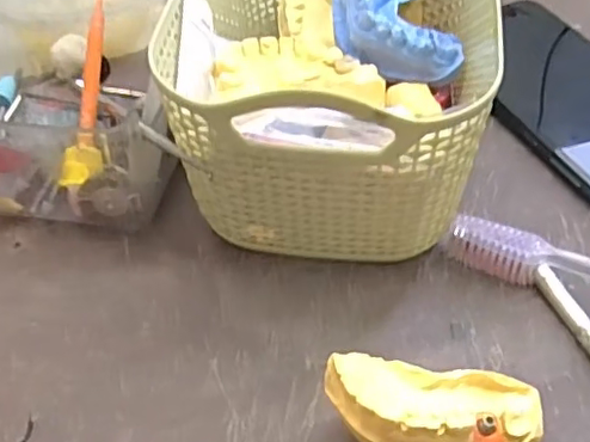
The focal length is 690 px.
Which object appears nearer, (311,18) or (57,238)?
(57,238)

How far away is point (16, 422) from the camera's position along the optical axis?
0.238 meters

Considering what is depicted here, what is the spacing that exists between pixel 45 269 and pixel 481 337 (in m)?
0.170

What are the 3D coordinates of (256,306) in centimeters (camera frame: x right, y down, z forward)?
(-1.4, 3.2, 26.4)

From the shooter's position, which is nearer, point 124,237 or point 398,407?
point 398,407

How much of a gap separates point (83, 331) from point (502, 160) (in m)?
0.189

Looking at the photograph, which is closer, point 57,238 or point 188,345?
point 188,345

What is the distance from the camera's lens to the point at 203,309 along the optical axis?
0.866 feet

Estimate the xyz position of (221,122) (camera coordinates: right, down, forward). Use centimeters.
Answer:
(-2.3, -3.1, 21.5)

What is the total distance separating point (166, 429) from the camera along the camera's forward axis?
233mm

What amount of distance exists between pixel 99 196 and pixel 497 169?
16.9 cm

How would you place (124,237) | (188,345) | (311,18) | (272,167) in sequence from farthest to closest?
1. (311,18)
2. (124,237)
3. (188,345)
4. (272,167)

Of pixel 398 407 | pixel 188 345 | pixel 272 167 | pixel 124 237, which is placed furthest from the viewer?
pixel 124 237

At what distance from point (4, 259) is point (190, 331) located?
8.5cm

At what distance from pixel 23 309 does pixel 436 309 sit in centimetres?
15.5

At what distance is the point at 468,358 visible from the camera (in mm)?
245

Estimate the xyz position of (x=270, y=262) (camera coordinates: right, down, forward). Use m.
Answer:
(-0.009, 0.016, 0.275)

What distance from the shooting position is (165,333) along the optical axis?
25.8cm

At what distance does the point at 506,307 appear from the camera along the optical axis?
25.7 cm

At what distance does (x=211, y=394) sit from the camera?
0.792ft

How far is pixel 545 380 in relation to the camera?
23.8 centimetres

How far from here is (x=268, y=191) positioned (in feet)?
0.778

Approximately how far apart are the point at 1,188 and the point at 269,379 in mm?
137
